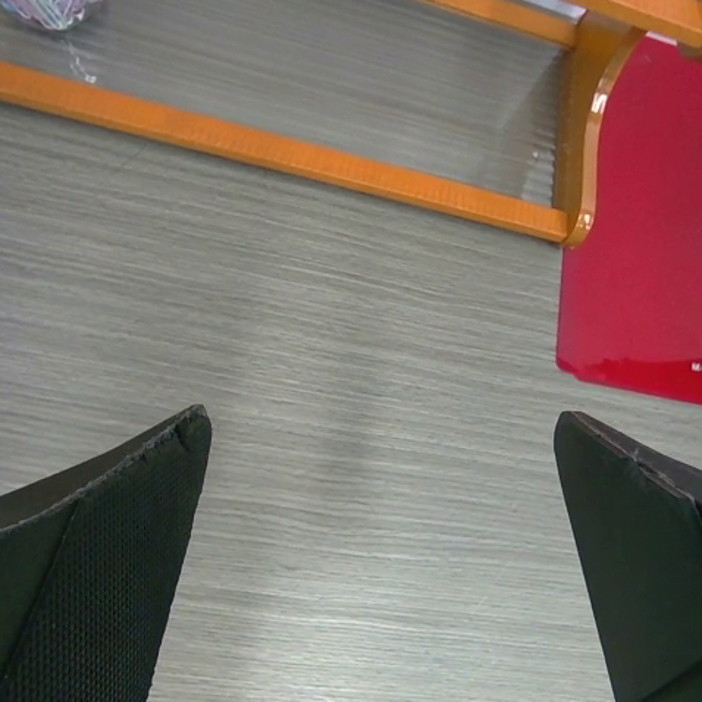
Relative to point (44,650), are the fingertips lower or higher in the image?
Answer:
higher
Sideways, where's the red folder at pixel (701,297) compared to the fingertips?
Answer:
8.8 in to the right
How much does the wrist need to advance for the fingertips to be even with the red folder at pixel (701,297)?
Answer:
approximately 8.5 in
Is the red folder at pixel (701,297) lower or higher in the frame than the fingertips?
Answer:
higher
